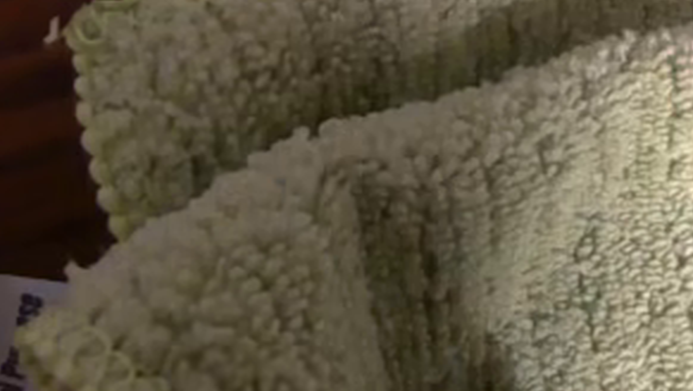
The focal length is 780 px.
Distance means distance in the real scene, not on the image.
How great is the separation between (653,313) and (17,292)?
0.074 metres

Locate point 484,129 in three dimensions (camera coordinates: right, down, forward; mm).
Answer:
(15, -7, 84)

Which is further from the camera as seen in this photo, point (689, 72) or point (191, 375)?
point (689, 72)

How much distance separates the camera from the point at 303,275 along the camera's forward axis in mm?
77

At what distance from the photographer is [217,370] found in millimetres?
73

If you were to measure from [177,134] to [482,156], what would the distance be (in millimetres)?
32

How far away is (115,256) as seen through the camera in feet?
0.242

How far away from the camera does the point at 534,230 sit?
0.089 meters

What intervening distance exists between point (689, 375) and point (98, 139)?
78 mm

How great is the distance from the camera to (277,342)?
77 millimetres

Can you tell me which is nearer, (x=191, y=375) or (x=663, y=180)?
(x=191, y=375)

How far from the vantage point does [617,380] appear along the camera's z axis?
3.79 inches

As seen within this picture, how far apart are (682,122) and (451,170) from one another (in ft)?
0.112

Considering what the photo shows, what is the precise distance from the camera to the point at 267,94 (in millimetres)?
87

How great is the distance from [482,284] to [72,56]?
0.049 meters

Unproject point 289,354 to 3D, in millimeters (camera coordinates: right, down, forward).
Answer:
(-5, 15, 77)

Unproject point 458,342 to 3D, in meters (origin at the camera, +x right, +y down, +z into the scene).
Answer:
(0.013, 0.017, 0.088)

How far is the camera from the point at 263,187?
7.8cm

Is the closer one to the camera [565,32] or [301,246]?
[301,246]

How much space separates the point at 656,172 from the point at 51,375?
0.071 meters

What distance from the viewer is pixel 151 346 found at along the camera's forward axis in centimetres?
7.0
